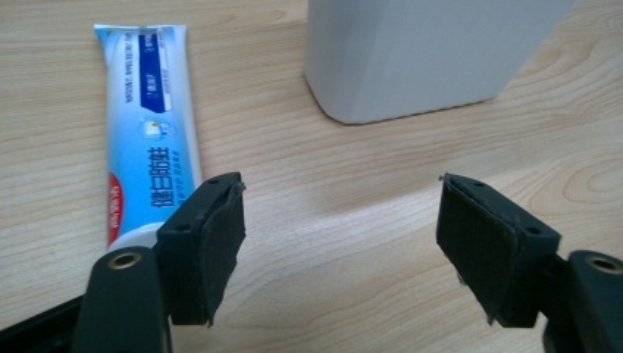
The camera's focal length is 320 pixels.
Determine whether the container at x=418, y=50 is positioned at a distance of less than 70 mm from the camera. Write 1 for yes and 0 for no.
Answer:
0
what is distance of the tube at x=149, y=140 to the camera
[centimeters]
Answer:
About 13.8 cm from the camera.
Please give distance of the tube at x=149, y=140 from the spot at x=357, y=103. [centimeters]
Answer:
11.4 cm or so.
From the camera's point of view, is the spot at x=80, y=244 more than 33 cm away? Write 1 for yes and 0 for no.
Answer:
0
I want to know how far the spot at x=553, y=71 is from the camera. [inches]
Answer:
About 10.5 in from the camera.
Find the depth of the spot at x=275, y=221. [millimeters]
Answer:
Roughly 159 mm.
